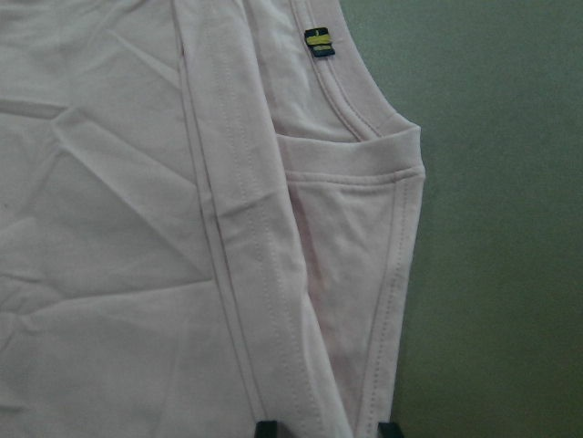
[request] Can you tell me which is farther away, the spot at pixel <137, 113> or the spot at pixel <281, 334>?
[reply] Farther: the spot at pixel <137, 113>
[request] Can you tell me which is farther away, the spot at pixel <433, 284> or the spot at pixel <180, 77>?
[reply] Farther: the spot at pixel <180, 77>
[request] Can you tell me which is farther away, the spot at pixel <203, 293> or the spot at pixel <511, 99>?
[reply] Farther: the spot at pixel <511, 99>
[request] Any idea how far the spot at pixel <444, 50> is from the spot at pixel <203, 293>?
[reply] Roughly 16.3 centimeters.
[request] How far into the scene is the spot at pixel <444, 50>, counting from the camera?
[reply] Approximately 20.9 centimeters.
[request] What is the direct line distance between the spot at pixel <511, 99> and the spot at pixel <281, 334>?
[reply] Somewhere around 15.3 centimeters.
